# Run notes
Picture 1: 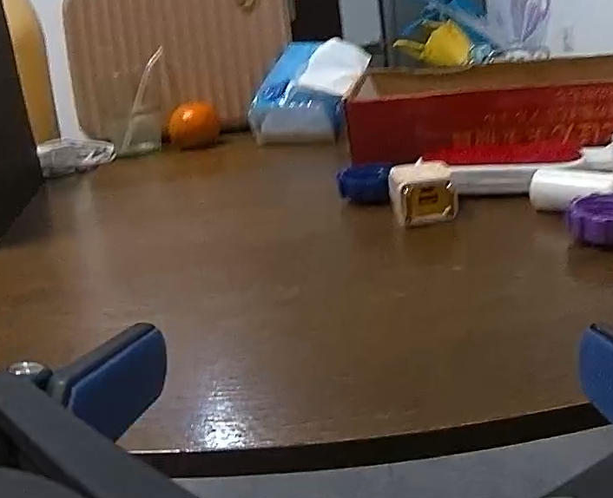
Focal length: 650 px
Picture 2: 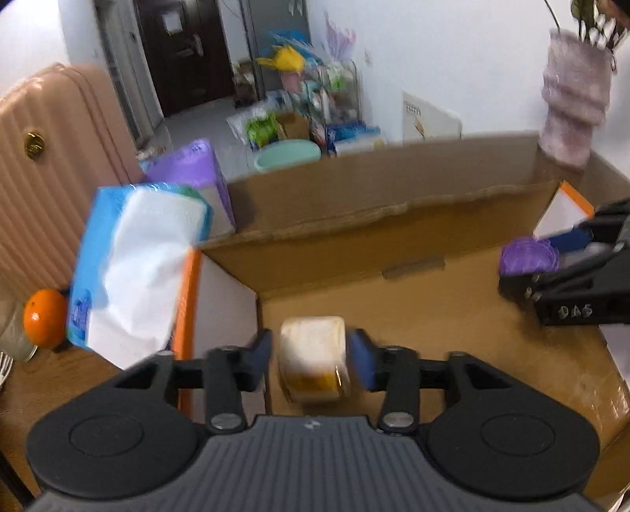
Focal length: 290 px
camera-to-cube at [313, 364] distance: 5.8 inches
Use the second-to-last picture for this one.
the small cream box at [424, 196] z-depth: 17.0 inches
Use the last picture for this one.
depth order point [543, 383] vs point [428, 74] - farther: point [428, 74]
